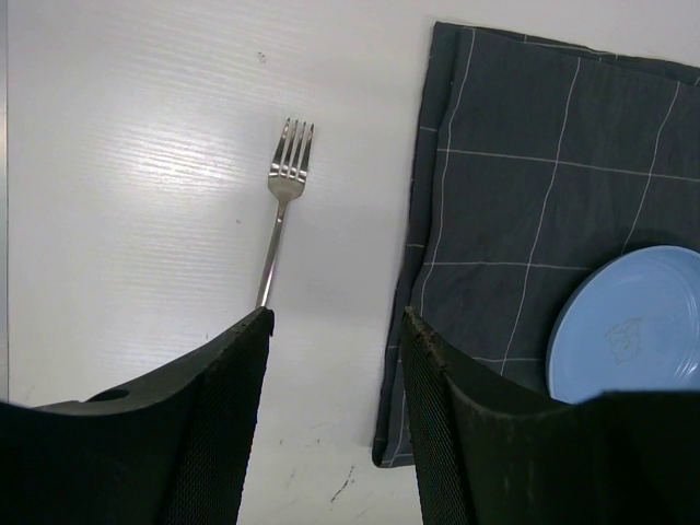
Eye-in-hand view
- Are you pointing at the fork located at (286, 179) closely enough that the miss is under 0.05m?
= no
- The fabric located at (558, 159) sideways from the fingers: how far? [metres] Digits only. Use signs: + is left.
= -0.176
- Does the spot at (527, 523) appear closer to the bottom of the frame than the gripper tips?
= yes
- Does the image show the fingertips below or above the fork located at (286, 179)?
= below
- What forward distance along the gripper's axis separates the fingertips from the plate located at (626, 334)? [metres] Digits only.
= 0.131
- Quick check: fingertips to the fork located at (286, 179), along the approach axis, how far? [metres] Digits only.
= 0.166
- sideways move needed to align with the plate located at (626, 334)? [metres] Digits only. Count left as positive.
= -0.271
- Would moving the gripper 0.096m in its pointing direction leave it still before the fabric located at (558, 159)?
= yes
